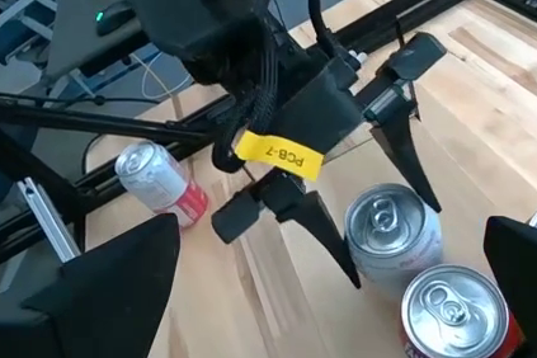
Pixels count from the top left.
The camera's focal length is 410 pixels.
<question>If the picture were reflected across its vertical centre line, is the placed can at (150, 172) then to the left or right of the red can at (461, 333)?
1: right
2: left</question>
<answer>1: right</answer>
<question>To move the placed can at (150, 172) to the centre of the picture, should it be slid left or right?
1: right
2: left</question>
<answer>1: right</answer>
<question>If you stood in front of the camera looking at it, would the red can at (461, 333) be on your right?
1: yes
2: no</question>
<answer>2: no</answer>
